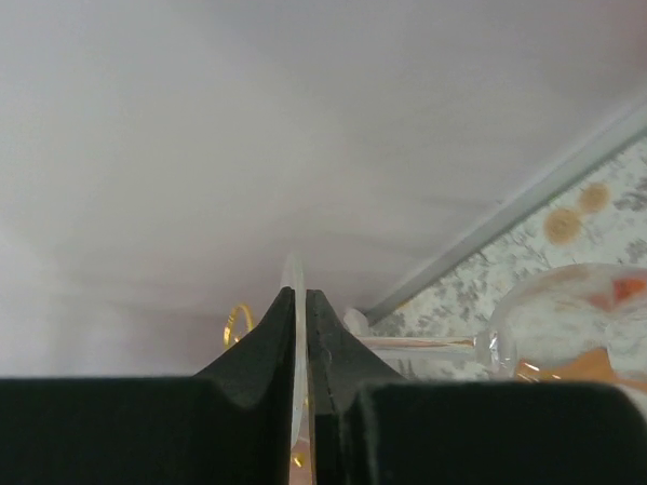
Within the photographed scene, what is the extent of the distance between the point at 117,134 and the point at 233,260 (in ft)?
0.759

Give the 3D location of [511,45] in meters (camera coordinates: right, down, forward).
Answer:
(0.145, -0.152, 0.365)

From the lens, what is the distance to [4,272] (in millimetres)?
518

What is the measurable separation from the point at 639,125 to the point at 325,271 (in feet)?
1.233

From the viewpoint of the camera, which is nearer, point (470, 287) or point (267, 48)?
point (267, 48)

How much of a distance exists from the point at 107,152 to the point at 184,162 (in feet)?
0.212

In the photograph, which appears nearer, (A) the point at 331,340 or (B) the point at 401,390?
(B) the point at 401,390

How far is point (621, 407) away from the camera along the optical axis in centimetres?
3.4

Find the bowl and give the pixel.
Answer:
[621,334]

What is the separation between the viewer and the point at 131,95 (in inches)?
13.66

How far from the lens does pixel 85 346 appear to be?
717mm

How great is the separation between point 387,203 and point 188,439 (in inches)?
19.62

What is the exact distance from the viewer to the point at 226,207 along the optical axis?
18.88 inches

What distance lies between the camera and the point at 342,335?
0.335 feet

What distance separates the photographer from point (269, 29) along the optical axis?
32.0 cm

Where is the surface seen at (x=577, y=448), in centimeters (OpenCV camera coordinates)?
(1.7, 1.4, 3.1)

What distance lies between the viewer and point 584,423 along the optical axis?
0.106 ft

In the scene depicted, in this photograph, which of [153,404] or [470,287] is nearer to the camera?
[153,404]
